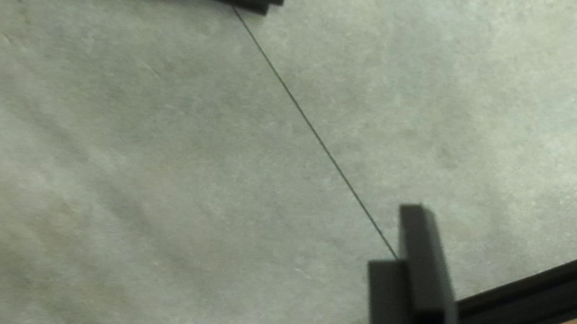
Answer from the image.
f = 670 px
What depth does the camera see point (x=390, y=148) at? 27.4 centimeters.
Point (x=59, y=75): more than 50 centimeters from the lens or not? No.
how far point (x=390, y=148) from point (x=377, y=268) 14.4 centimeters.
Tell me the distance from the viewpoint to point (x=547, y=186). 27.8 centimeters.
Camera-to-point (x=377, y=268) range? 13.5 centimeters.
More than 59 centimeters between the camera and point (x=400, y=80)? No.
